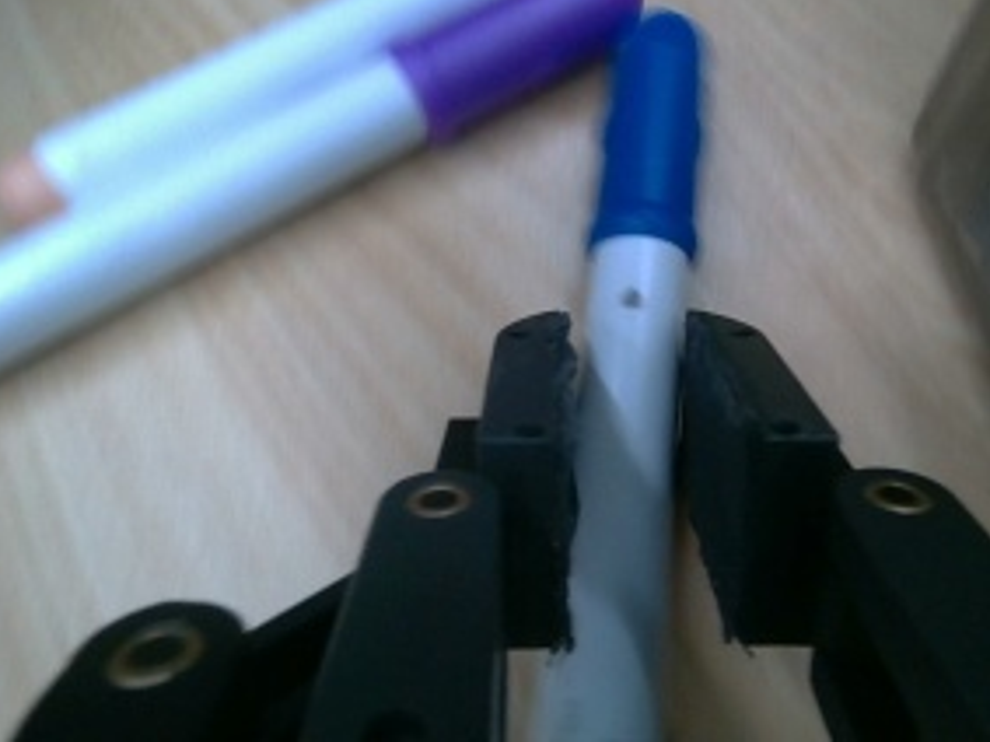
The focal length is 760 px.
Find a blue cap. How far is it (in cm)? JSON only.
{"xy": [652, 131], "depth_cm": 11.5}
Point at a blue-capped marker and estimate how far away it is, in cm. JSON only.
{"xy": [603, 680], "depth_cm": 7.5}
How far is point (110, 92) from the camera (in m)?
0.135
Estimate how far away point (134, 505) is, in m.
0.106
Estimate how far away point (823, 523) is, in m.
0.070
